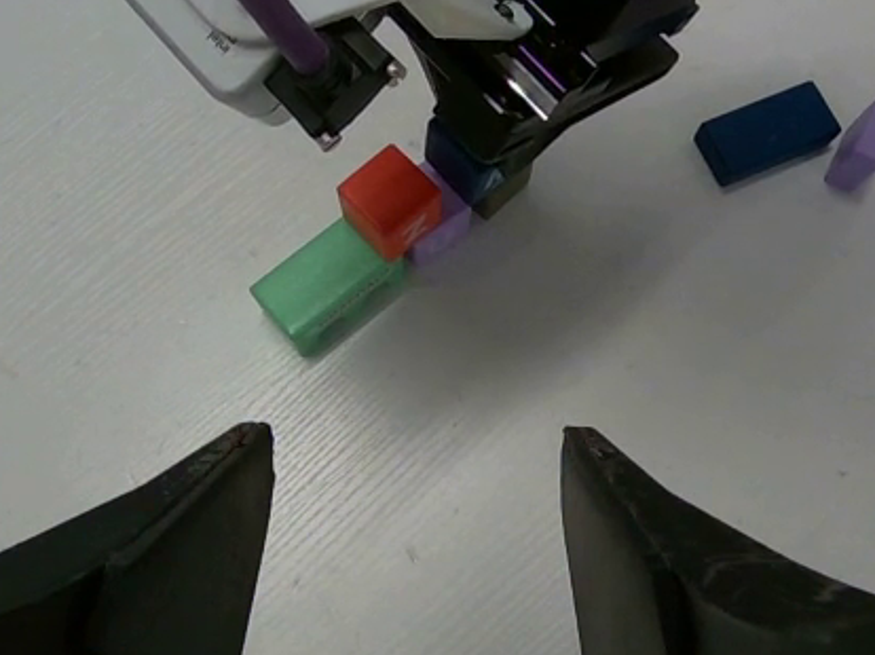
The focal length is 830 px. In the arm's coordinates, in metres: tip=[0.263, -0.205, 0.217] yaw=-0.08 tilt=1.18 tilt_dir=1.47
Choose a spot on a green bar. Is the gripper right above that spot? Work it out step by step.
Green bar: pixel (334, 284)
Spot straight below the gripper: (413, 533)
Gap right in the picture ≈ -0.034 m
Gap up in the picture ≈ 0.100 m
Picture right, in the arm's axes = (cos(yaw), sin(yaw)) = (cos(-0.08), sin(-0.08)) = (0.997, -0.080)
Picture up, in the arm's axes = (-sin(yaw), cos(yaw)) = (0.080, 0.997)
Move = gap right × picture right + gap up × picture up = -0.034 × (0.997, -0.080) + 0.100 × (0.080, 0.997) = (-0.026, 0.102) m
Target = tip + move = (0.263, -0.205) + (-0.026, 0.102) = (0.237, -0.103) m
Distance to move = √((-0.026)² + 0.102²) = 0.105 m
Lined up (within 0.02 m)? 0.105 ≥ 0.02, so no
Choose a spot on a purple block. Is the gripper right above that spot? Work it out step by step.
Purple block: pixel (865, 146)
Spot straight below the gripper: (413, 533)
Gap right in the picture ≈ 0.198 m
Gap up in the picture ≈ 0.164 m
Picture right, in the arm's axes = (cos(yaw), sin(yaw)) = (cos(-0.08), sin(-0.08)) = (0.997, -0.080)
Picture up, in the arm's axes = (-sin(yaw), cos(yaw)) = (0.080, 0.997)
Move = gap right × picture right + gap up × picture up = 0.198 × (0.997, -0.080) + 0.164 × (0.080, 0.997) = (0.211, 0.148) m
Target = tip + move = (0.263, -0.205) + (0.211, 0.148) = (0.474, -0.057) m
Distance to move = √(0.211² + 0.148²) = 0.258 m
Lined up (within 0.02 m)? 0.258 ≥ 0.02, so no
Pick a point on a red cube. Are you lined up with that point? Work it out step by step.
Red cube: pixel (389, 199)
Spot straight below the gripper: (413, 533)
Gap right in the picture ≈ -0.010 m
Gap up in the picture ≈ 0.123 m
Picture right, in the arm's axes = (cos(yaw), sin(yaw)) = (cos(-0.08), sin(-0.08)) = (0.997, -0.080)
Picture up, in the arm's axes = (-sin(yaw), cos(yaw)) = (0.080, 0.997)
Move = gap right × picture right + gap up × picture up = -0.010 × (0.997, -0.080) + 0.123 × (0.080, 0.997) = (0.000, 0.123) m
Target = tip + move = (0.263, -0.205) + (0.000, 0.123) = (0.263, -0.082) m
Distance to move = √(0.000² + 0.123²) = 0.123 m
Lined up (within 0.02 m)? 0.123 ≥ 0.02, so no
